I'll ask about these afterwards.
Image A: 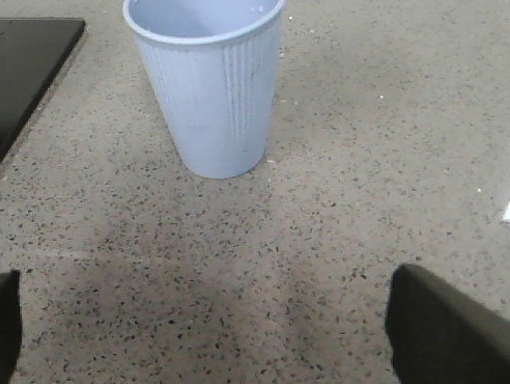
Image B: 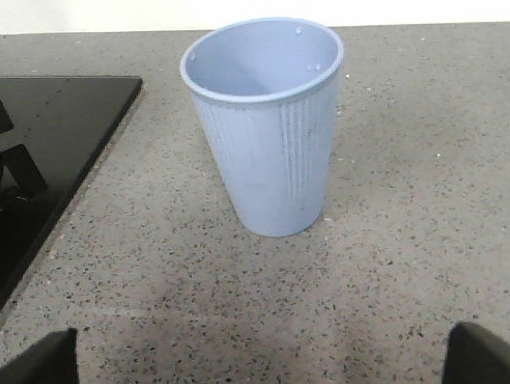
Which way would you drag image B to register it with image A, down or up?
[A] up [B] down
[A] up
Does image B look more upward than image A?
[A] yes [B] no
[A] yes
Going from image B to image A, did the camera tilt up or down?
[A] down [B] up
[A] down
